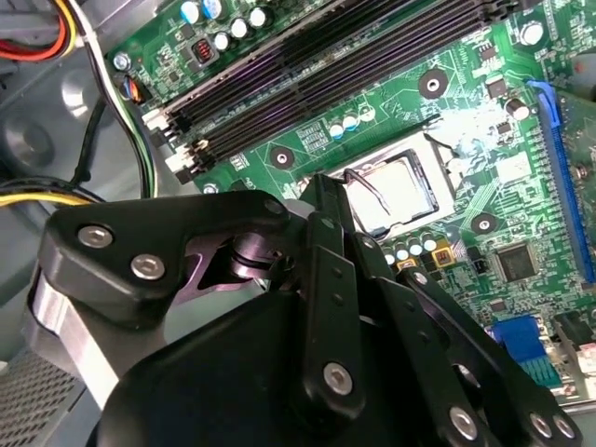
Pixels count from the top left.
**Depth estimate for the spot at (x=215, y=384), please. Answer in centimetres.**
6.0 centimetres

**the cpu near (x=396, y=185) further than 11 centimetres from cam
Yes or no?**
yes

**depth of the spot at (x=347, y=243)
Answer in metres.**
0.125 metres

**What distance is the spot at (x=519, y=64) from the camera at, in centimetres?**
14.8 centimetres

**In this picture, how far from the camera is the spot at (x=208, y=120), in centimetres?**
17.5 centimetres

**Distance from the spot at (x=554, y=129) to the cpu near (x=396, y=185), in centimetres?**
6.7 centimetres

